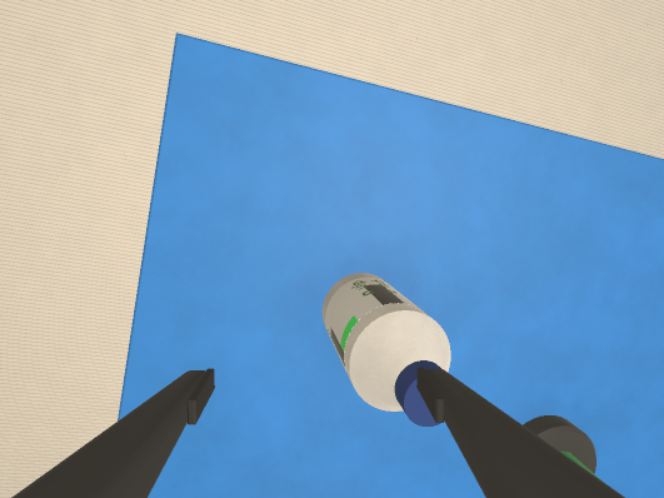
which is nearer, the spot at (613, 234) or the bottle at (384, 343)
The bottle at (384, 343)
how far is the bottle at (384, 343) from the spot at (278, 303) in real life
Roughly 119 mm
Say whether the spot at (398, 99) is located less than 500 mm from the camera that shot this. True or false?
True
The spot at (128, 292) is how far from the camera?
Roughly 1051 mm
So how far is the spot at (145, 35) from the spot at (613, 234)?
Roughly 1095 mm
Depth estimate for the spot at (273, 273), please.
Roughly 308 mm
